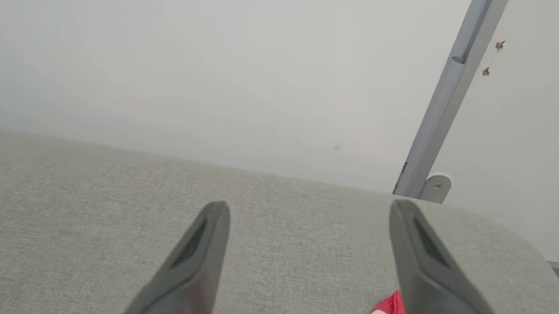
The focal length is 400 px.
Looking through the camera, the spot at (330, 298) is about 292 millimeters away.
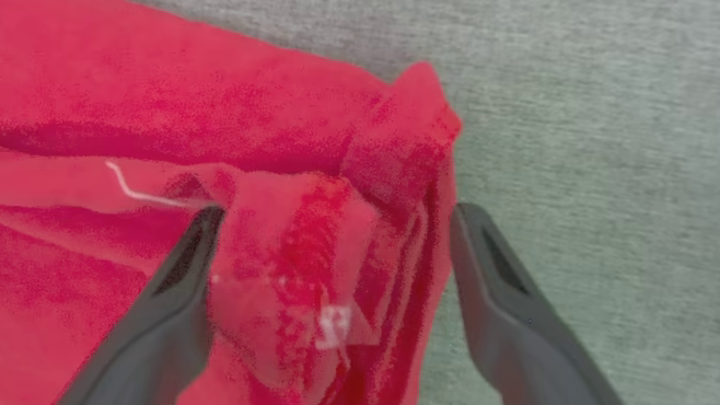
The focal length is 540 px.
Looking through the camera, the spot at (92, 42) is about 122 millimeters away.
